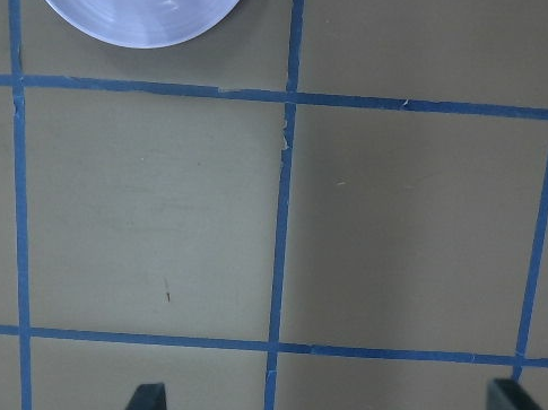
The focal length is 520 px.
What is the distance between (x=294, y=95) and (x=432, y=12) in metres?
0.136

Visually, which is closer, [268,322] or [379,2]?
[379,2]

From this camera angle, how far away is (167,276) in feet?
1.645

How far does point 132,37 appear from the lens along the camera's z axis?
439mm

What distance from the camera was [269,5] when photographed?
449mm

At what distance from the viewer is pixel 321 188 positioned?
1.578ft

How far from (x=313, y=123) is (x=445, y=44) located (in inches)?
5.21

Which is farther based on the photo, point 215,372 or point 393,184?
point 215,372

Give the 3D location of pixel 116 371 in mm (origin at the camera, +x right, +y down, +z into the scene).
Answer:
(-156, 165, 522)

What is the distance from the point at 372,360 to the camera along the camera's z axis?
51.4 centimetres

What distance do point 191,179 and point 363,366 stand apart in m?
0.248

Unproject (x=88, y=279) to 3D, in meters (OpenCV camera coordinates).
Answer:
(-0.177, 0.071, 0.504)

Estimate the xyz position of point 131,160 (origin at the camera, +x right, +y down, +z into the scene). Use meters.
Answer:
(-0.130, -0.040, 0.480)

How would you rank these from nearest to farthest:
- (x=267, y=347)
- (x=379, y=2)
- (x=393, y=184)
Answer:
(x=379, y=2) → (x=393, y=184) → (x=267, y=347)

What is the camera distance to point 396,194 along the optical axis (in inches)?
18.90

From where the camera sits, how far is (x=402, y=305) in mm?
502

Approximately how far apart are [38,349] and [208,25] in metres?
0.351

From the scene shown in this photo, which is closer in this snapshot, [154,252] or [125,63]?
[125,63]

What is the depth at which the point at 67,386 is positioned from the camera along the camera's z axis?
1.729 feet

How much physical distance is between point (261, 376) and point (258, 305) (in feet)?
0.246

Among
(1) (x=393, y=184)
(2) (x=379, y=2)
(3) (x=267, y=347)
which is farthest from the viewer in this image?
(3) (x=267, y=347)

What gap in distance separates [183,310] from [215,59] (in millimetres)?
237

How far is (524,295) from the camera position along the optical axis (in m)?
0.497
